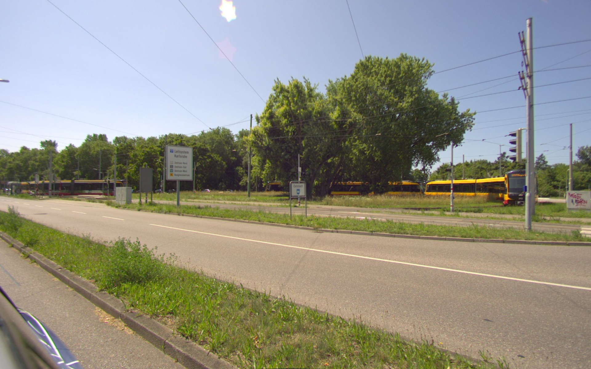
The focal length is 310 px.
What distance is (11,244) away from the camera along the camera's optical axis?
796 centimetres

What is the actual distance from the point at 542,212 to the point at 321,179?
29037 mm

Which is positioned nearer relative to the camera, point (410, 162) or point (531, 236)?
point (531, 236)

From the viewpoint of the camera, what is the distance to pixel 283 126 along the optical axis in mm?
36128

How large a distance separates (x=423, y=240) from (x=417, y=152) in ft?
105

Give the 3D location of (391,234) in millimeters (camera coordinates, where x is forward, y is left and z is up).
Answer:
(10549, -3453, -1719)

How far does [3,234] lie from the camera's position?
945cm

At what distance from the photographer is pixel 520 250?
7742 mm

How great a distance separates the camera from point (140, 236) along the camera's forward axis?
401 inches

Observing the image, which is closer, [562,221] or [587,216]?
[562,221]

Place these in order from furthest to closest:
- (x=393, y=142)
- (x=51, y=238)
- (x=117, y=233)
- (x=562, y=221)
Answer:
(x=393, y=142)
(x=562, y=221)
(x=117, y=233)
(x=51, y=238)

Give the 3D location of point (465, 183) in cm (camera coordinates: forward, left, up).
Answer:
(5094, -2895, 6)

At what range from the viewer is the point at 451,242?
9.25 m

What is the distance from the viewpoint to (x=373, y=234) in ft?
35.8

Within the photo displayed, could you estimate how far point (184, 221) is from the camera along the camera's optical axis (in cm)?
1581

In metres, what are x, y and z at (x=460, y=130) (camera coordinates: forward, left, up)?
(35.63, -19.74, 5.94)

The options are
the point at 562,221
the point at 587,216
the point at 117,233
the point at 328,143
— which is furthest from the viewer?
the point at 328,143

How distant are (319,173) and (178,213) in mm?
23098

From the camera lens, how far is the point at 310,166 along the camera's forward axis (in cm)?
3610

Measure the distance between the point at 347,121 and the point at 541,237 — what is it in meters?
27.0

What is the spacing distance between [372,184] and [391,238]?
35.5 m

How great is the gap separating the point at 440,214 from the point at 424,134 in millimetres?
22528
